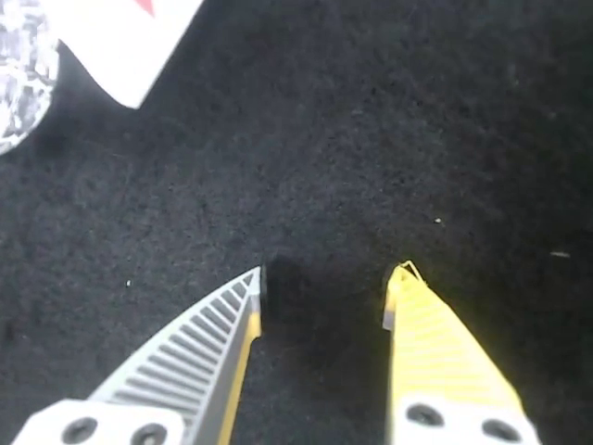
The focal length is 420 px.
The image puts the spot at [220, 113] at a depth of 6 inches.
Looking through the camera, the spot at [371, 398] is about 6 inches away.
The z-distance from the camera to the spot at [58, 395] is 7 inches.
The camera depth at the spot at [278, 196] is 6 inches.
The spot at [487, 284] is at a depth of 6 inches.
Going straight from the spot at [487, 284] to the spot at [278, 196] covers 3 inches.
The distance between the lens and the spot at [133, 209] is 6 inches.
